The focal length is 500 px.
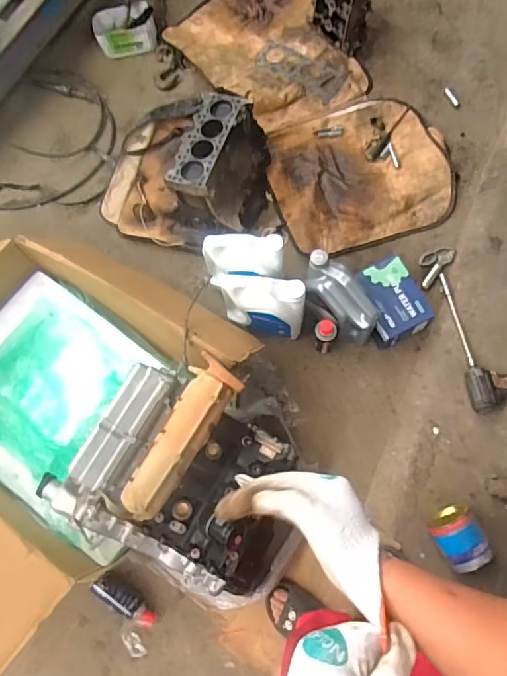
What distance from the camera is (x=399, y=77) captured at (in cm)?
175.2

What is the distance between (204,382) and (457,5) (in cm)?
174.2

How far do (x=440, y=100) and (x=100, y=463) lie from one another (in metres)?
1.59

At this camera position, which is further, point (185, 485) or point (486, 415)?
point (486, 415)

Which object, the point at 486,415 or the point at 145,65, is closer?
the point at 486,415

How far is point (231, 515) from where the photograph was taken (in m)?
0.50

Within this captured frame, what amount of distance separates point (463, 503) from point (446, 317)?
519mm

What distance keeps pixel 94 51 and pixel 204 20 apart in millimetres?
422

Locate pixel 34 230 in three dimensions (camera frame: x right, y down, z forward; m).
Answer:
(-0.706, -0.347, 1.625)

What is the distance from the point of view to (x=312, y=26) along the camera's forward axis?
1.83 m

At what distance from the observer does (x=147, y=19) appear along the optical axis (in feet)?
5.85

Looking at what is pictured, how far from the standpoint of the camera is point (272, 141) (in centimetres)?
168.9

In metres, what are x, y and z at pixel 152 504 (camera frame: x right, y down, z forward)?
(-0.209, 0.345, 1.044)

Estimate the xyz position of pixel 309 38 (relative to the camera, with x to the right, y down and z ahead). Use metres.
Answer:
(0.202, -1.084, 1.818)

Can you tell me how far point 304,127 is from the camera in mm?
1706

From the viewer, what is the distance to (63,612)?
4.511ft

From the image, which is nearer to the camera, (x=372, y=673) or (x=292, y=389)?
(x=372, y=673)

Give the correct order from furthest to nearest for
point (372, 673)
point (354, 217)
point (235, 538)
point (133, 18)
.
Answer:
1. point (133, 18)
2. point (354, 217)
3. point (235, 538)
4. point (372, 673)

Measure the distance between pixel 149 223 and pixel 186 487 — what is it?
2.834 ft

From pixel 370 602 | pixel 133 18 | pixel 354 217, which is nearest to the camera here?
pixel 370 602

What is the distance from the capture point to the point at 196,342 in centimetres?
120.1

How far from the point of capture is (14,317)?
135.7 cm

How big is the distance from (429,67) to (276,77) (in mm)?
540
